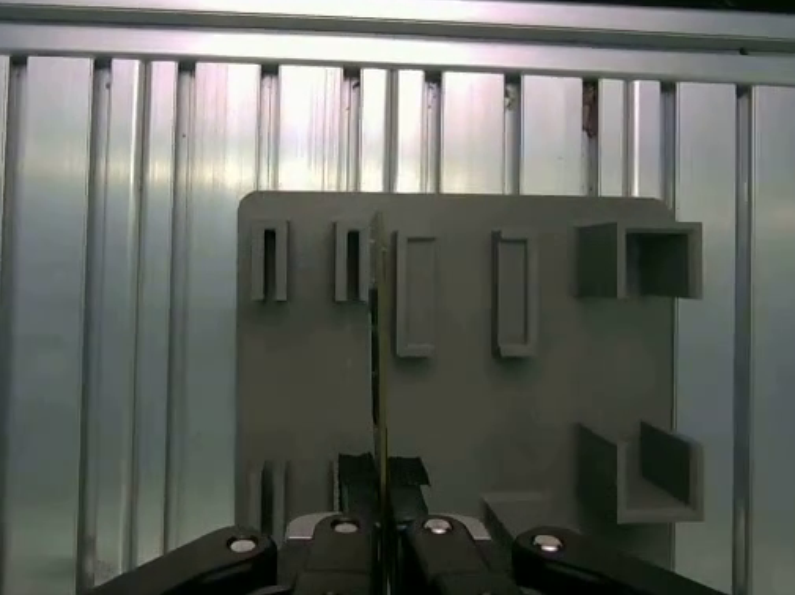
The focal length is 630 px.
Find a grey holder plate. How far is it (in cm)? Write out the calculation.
Position in the image: (531, 373)
Opposite edges: (238, 374), (671, 380)
Size in the image = √((671 - 238)² + (380 - 374)²) = 433 px
True size ≈ 20.7 cm
Distance = focal length · true size / size in the image = 630 · 20.7 / 433 = 30.1 cm
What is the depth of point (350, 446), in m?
0.289
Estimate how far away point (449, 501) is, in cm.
29.1
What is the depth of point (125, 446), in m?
0.292
